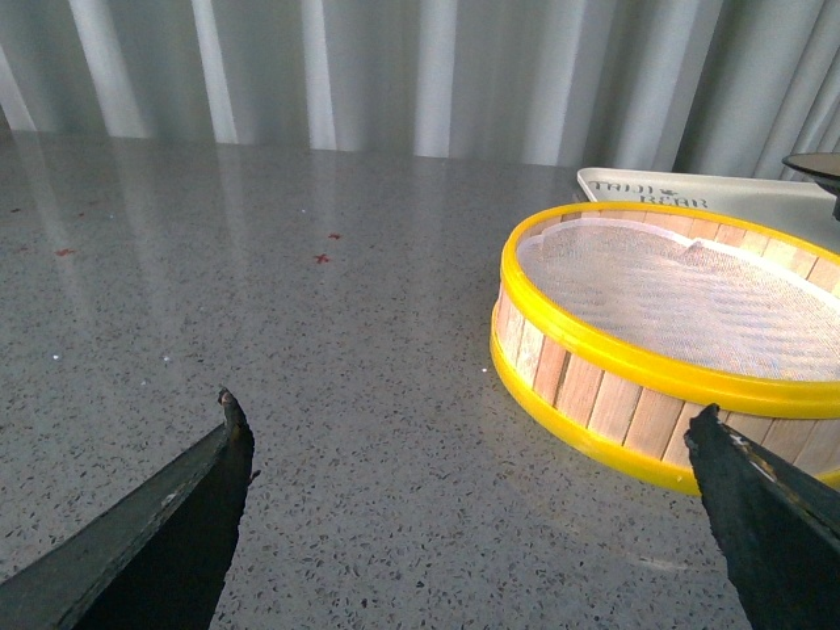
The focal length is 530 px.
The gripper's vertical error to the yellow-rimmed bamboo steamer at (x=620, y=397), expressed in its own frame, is 7.8 centimetres down.
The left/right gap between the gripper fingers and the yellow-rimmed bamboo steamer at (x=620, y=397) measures 8.3 centimetres right.
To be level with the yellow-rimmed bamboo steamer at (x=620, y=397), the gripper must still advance 11.1 centimetres.
